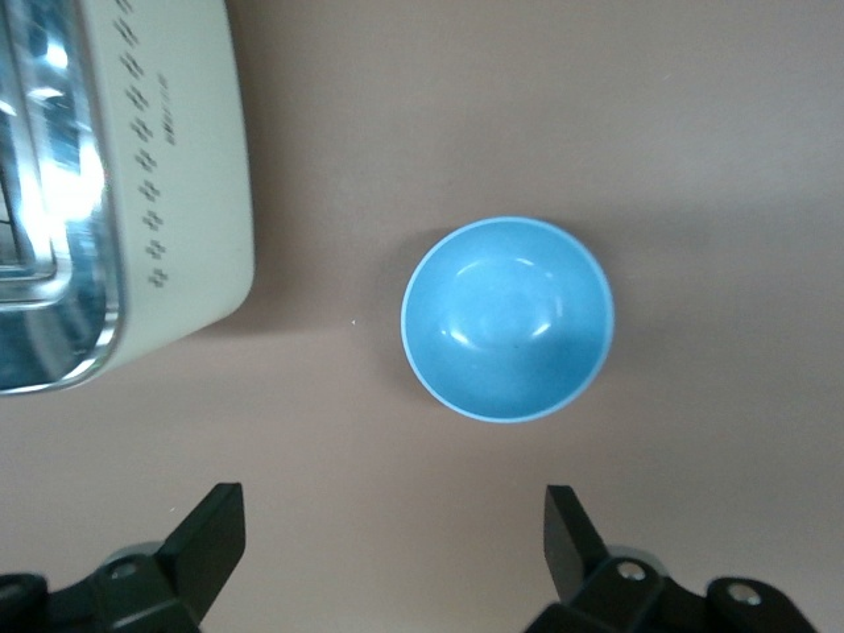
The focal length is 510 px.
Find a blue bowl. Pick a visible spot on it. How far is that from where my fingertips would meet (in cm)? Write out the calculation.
Where the fingertips would meet: pixel (394, 515), depth: about 16.4 cm
Blue bowl: pixel (508, 303), depth: about 36.2 cm
Ahead = object depth - fingertip depth = 36.2 - 16.4 = 19.8 cm
Right of the fingertips: about 6.8 cm
Down from the fingertips: about -7.5 cm
Distance = sqrt(ahead^2 + right^2 + down^2) = sqrt(19.8^2 + 6.8^2 + (-7.5)^2) = 22.2 cm
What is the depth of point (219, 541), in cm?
13.4
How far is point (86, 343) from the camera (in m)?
0.21
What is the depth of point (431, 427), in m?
0.40
